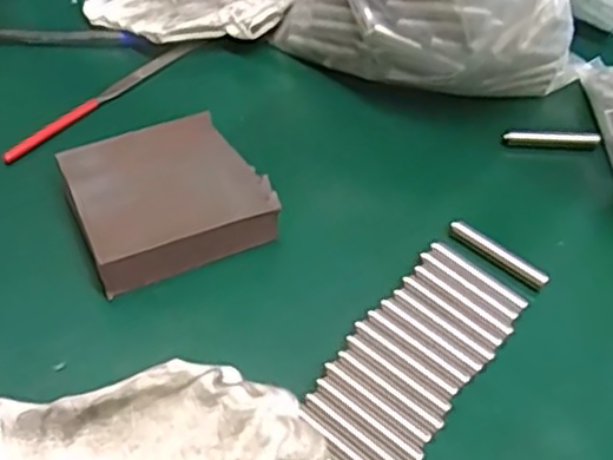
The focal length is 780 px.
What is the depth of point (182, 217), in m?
0.34
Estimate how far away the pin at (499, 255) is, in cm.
35.0
